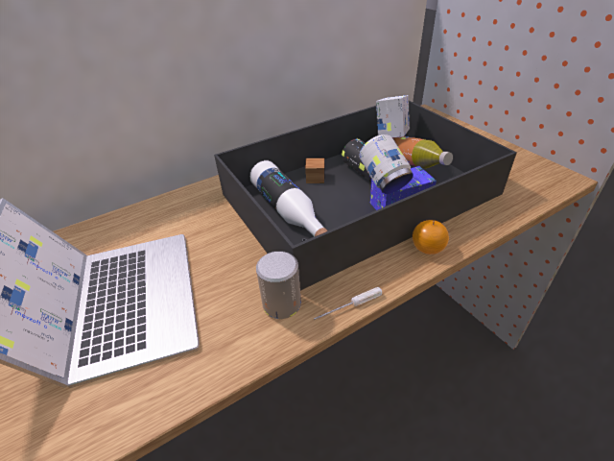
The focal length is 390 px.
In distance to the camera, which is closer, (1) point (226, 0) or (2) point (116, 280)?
(2) point (116, 280)

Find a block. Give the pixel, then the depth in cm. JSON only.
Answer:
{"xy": [315, 170], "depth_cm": 103.5}

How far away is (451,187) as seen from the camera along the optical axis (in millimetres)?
857

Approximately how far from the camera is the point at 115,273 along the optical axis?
2.696 feet

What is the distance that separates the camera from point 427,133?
1140 millimetres

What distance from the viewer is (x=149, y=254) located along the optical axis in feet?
2.834

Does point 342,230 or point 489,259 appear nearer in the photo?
point 342,230

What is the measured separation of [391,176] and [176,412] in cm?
59.0

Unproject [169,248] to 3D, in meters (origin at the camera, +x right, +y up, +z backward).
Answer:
(-0.306, -0.040, -0.875)

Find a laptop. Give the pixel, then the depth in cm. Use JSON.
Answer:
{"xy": [90, 303], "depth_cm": 76.1}

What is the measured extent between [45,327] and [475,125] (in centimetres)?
126.6

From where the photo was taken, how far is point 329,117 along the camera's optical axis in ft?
4.344

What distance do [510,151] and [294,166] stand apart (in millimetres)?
548

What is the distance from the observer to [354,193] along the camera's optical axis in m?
1.020

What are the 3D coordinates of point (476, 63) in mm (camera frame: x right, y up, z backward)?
(512, 504, -1190)

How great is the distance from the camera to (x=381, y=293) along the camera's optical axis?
0.753 meters

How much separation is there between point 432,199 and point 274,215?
36.9 cm

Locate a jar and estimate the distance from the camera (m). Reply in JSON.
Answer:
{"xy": [386, 164], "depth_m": 0.832}

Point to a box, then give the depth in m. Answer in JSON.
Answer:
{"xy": [393, 116], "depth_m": 0.980}

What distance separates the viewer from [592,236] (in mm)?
1964

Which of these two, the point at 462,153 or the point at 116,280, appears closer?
the point at 116,280
